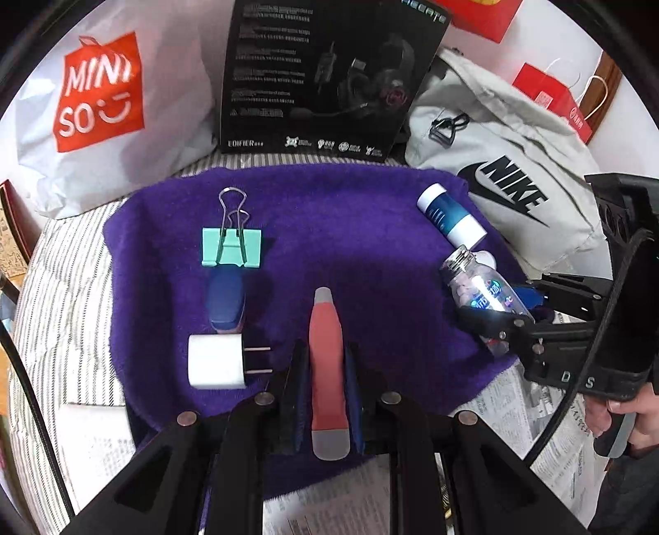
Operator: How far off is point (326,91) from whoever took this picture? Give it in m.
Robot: 0.20
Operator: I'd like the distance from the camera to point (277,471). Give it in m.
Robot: 0.11
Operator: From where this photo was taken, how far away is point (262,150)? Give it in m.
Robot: 0.25
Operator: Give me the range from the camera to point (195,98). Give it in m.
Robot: 0.16
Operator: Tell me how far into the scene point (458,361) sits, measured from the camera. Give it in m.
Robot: 0.17
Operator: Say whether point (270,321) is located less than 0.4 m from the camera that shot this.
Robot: yep
